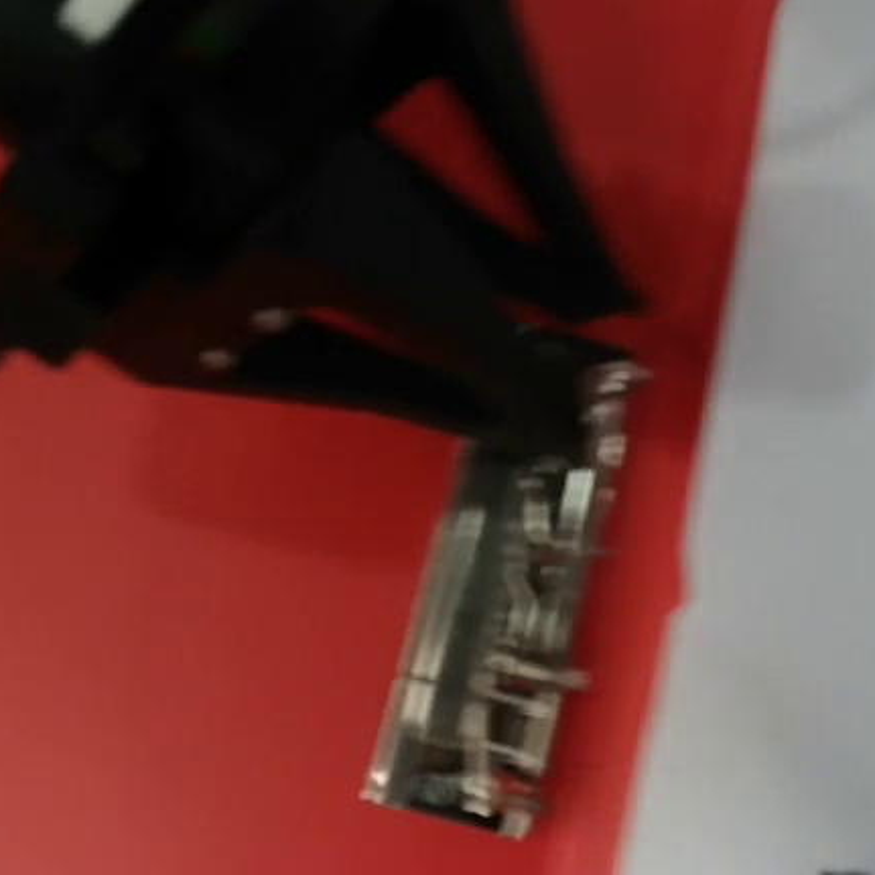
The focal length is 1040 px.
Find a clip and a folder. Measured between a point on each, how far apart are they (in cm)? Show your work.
Clip: at (502, 652), depth ≈ 19.5 cm
Folder: at (167, 672), depth ≈ 20.0 cm
Offset across the image ≈ 6.9 cm
Depth offset = 20.0 − 19.5 = 0.5 cm
Straight-line distance = √(offset across the image² + depth offset²) = √(6.9² + 0.5²) = 6.9 cm
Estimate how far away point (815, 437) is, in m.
0.187
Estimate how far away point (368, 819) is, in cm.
19.3
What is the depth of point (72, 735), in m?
0.194
